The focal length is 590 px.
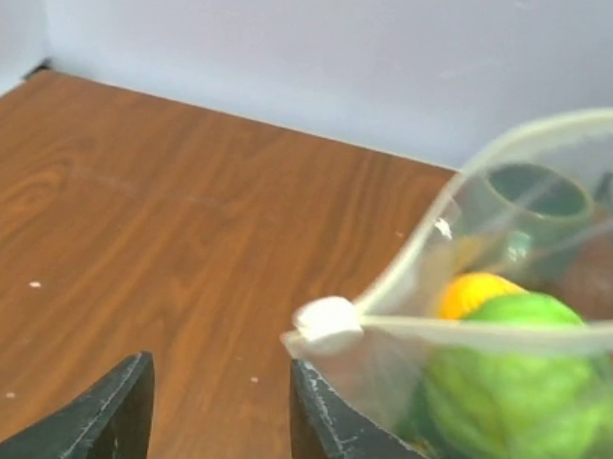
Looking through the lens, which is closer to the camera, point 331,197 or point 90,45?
point 331,197

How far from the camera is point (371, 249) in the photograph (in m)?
0.55

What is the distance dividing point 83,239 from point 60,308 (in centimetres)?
8.5

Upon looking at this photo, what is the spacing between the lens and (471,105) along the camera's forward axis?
2.347 feet

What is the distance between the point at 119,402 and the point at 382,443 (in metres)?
0.05

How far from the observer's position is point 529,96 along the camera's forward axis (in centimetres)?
69.2

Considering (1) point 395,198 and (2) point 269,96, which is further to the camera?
(2) point 269,96

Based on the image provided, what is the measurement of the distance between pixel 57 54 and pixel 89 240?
43.3 cm

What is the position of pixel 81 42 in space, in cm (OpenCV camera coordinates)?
(-30.8, -25.6, 79.6)

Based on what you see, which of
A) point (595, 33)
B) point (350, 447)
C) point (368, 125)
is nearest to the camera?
point (350, 447)

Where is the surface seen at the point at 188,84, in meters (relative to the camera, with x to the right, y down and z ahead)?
(-0.159, -0.194, 0.791)

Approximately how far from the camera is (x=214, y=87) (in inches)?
30.93

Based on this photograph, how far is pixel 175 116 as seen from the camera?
2.296ft

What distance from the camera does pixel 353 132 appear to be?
2.530 ft

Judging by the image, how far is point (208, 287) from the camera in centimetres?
47.9

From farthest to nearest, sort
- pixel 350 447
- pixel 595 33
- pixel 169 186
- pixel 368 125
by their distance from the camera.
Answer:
pixel 368 125
pixel 595 33
pixel 169 186
pixel 350 447

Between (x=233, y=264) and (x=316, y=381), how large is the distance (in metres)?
0.39

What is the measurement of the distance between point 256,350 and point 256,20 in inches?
17.56

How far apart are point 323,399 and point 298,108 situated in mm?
688

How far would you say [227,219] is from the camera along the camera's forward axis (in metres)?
0.55

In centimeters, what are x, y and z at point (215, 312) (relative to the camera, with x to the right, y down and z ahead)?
(-7.2, 6.6, 45.8)

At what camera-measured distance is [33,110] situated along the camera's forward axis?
2.197 feet
